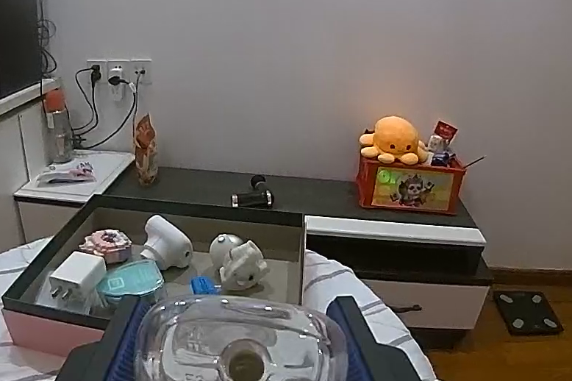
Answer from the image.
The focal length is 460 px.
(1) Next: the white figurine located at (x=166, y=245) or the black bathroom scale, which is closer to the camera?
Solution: white figurine
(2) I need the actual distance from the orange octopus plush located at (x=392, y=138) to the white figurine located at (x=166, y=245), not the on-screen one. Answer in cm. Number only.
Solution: 99.0
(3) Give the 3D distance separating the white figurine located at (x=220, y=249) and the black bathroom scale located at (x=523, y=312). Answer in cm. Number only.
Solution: 151.6
